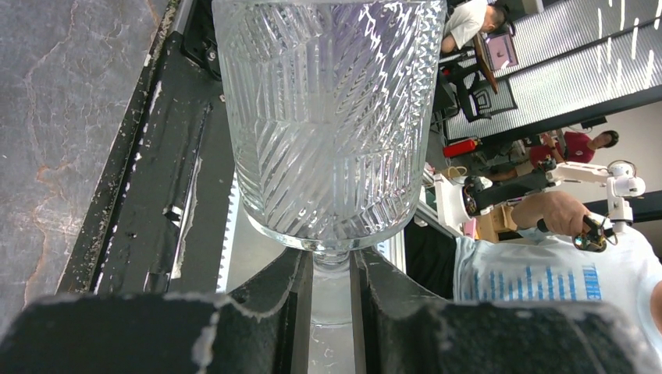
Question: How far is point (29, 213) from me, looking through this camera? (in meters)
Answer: About 0.256 m

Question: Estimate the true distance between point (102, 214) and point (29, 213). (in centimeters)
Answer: About 4.9 cm

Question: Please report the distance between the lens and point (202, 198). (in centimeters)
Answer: About 37.8 cm

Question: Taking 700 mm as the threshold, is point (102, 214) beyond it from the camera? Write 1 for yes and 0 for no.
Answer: 0

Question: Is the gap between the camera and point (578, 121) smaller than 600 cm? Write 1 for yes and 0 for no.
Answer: 1

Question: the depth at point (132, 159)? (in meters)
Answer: About 0.328 m

